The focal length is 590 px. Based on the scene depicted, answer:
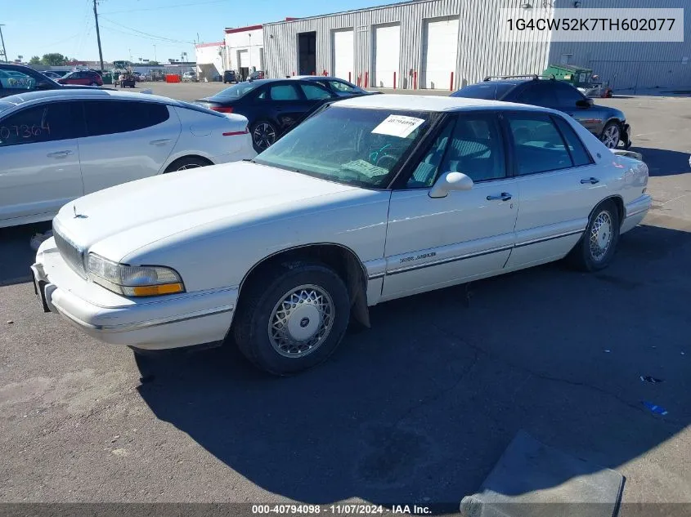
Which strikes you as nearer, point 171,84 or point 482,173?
point 482,173

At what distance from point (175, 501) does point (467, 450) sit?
4.72ft

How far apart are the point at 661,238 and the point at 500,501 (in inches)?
210

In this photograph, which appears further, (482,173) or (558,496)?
(482,173)

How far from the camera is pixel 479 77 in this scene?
3525 centimetres

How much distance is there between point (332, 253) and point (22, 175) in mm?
3897

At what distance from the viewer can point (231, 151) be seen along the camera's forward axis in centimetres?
723

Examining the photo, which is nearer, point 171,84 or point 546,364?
point 546,364

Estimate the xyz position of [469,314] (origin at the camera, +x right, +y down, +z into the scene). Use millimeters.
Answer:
(978, 438, 4613)

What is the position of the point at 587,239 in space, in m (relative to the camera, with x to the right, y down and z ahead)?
(2.19, -0.17, 5.30)

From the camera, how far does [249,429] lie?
3.15 m

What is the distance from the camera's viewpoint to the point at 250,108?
1166cm

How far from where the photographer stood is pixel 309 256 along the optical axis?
3.64 meters

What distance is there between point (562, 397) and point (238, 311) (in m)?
1.98

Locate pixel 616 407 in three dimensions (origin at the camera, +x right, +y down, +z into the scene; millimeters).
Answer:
(1570, 865, 3391)

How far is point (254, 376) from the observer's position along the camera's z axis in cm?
365

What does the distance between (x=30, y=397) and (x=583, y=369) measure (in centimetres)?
340

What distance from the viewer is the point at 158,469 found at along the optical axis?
2.83 m

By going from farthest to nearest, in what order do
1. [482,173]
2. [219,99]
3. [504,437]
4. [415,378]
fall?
1. [219,99]
2. [482,173]
3. [415,378]
4. [504,437]

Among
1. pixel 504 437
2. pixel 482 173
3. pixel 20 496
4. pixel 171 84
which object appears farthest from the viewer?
pixel 171 84

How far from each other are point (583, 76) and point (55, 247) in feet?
98.1

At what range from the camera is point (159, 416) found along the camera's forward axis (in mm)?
3250

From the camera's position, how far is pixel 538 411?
3.34 metres
